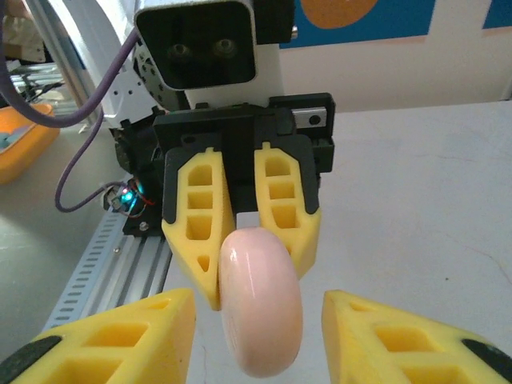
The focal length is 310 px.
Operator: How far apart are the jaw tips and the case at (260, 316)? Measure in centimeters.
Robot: 1.2
